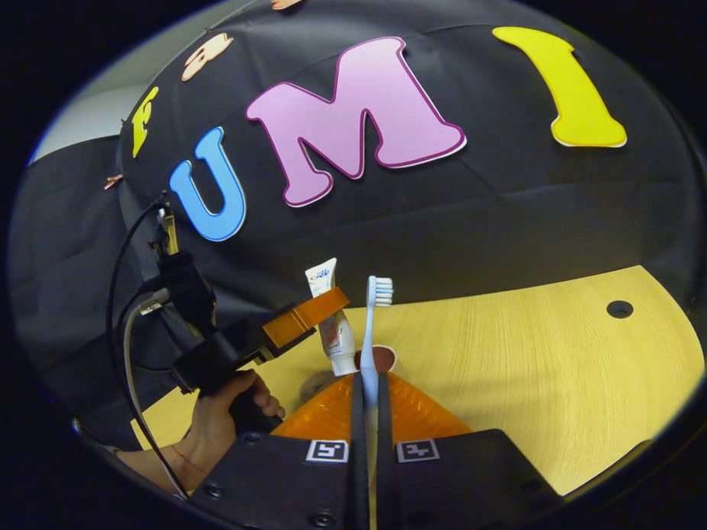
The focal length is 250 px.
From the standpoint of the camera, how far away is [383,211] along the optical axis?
40.4 cm

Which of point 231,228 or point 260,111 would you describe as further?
point 231,228

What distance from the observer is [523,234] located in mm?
327

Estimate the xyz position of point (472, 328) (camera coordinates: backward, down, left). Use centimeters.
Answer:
(-36.8, 12.2, -20.1)

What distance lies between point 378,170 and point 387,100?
0.441 ft

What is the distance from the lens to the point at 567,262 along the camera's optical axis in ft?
1.020

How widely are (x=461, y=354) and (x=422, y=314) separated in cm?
15.9

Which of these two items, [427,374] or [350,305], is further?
[350,305]

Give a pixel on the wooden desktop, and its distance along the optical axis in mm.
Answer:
(533, 369), 226 mm

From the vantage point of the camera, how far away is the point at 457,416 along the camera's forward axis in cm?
22.3

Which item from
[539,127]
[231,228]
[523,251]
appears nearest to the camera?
[539,127]

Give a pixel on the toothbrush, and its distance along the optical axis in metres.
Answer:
(369, 359), 0.140 metres

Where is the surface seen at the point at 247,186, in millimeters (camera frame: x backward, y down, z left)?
(-477, -193, 234)

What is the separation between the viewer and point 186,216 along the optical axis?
62.2 centimetres

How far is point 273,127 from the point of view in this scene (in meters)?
0.377

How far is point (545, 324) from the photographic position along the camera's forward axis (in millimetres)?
283

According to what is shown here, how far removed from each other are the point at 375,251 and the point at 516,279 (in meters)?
0.280

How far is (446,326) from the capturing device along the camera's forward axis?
0.407 meters

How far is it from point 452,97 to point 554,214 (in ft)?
0.830
